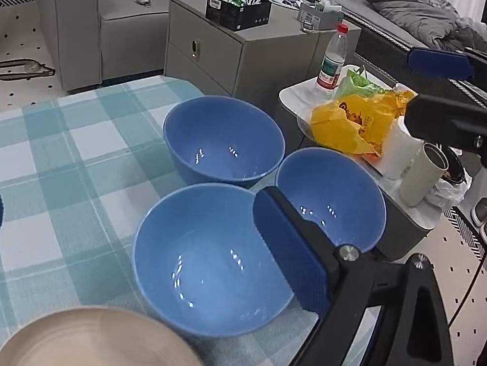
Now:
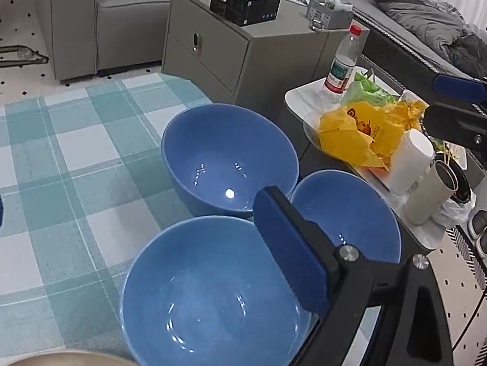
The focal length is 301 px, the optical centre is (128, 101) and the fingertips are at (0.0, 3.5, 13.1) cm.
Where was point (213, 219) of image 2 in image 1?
[208, 186]
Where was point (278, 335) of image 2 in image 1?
[272, 290]
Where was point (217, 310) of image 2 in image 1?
[218, 271]
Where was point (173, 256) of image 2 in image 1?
[176, 221]
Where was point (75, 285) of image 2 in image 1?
[91, 256]
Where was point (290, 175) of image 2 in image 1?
[277, 152]
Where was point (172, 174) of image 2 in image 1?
[173, 151]
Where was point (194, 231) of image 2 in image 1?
[191, 198]
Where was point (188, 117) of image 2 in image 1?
[186, 107]
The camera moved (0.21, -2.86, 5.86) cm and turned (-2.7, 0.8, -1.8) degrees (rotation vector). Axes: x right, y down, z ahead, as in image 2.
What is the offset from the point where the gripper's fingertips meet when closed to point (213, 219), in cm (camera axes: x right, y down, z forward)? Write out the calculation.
Match in image 1: (208, 186)
Lens distortion: too large to triangulate
Depth by eye ≈ 25.5 cm
Right of the camera ≈ 7.9 cm
Down from the camera ≈ 10.9 cm
Offset = (right, down, depth) - fingertips = (7.9, 10.9, 25.5) - (0.0, 3.5, 13.1) = (7.9, 7.4, 12.4) cm
Would the fingertips close on that exact spot? no
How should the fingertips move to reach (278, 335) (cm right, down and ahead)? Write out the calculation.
Match in image 1: (272, 290)
Lens distortion: too large to triangulate
Depth by eye ≈ 18.1 cm
Right of the camera ≈ 13.4 cm
Down from the camera ≈ 20.8 cm
Offset = (right, down, depth) - fingertips = (13.4, 20.8, 18.1) - (0.0, 3.5, 13.1) = (13.4, 17.3, 5.0) cm
Would the fingertips close on that exact spot? no
